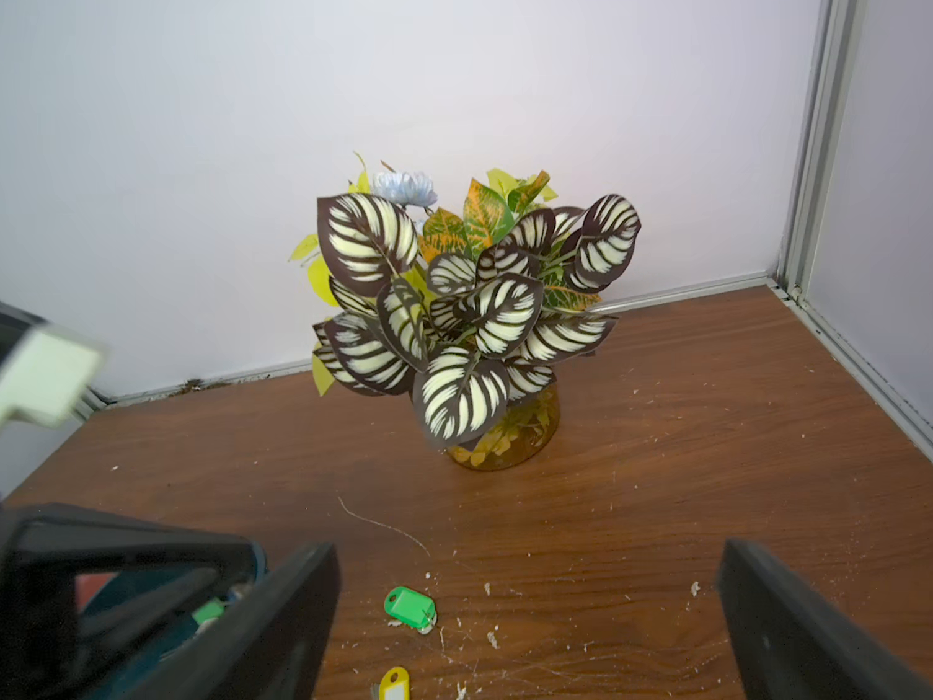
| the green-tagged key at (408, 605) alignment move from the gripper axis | 9.3 centimetres to the left / 26.9 centimetres down |
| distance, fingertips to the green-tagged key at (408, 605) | 32.5 centimetres |
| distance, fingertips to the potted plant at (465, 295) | 17.1 centimetres |
